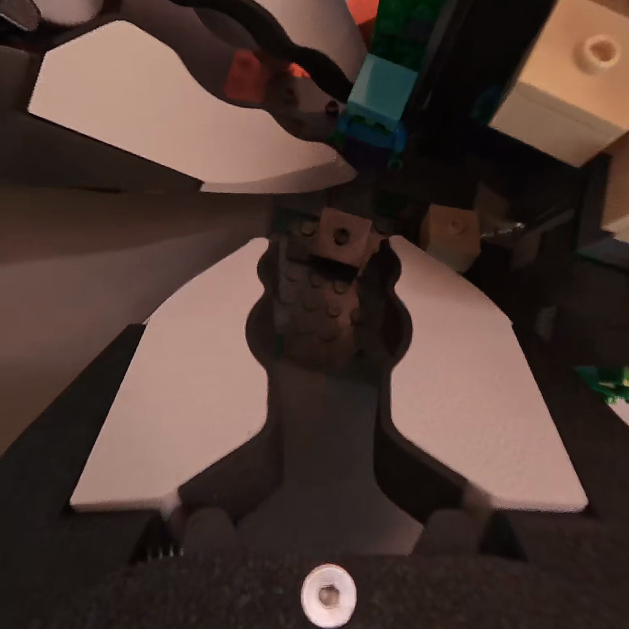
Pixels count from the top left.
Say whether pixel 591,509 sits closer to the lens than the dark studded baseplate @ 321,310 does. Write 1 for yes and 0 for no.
1
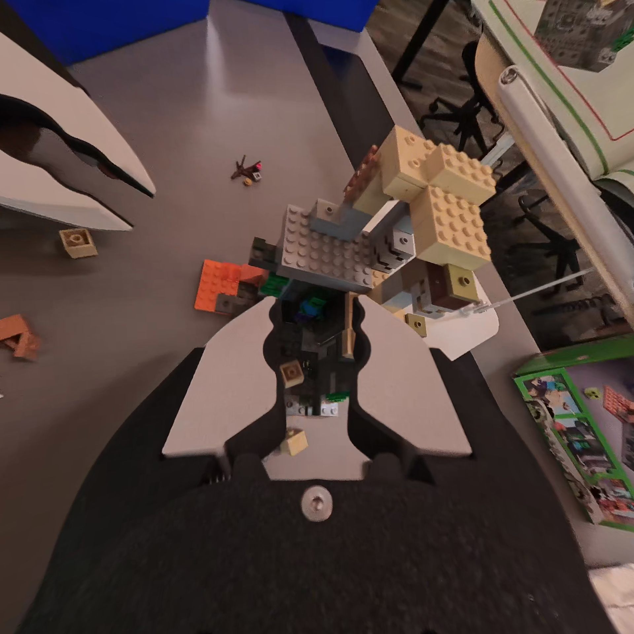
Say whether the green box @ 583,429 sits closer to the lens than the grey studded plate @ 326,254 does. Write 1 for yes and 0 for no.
0
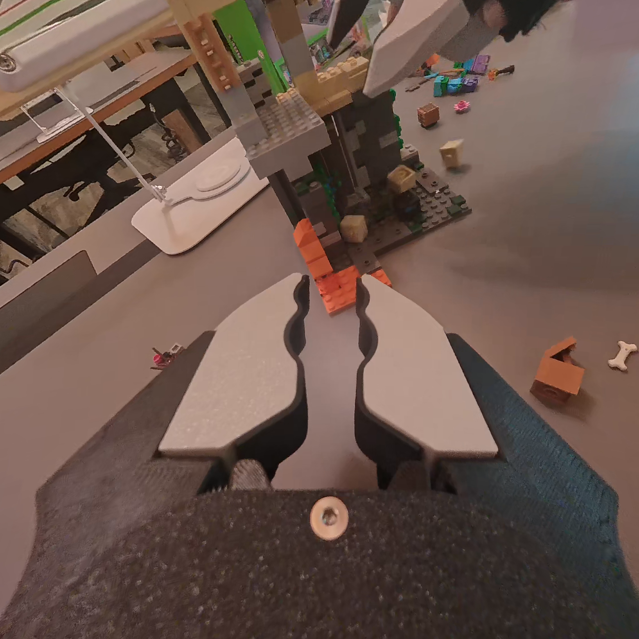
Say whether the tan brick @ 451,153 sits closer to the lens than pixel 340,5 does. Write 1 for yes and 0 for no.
0
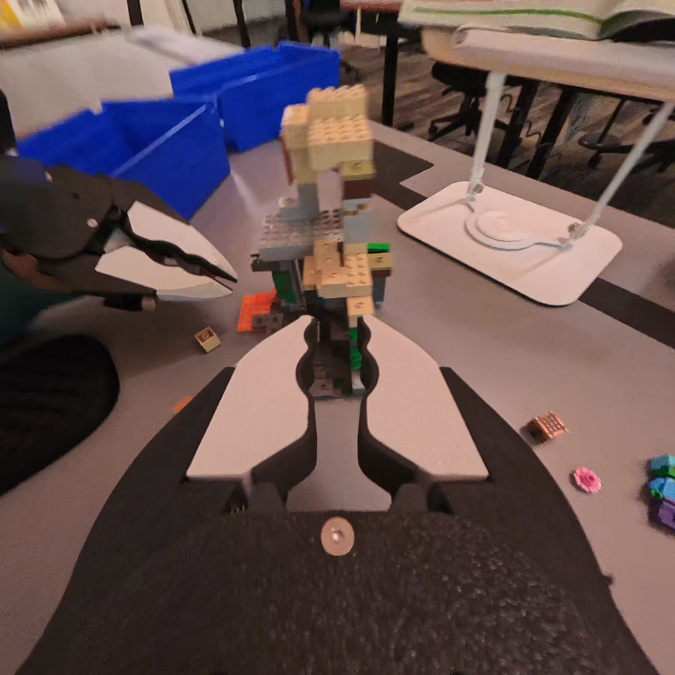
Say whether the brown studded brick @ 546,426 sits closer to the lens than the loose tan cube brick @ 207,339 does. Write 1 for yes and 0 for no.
1
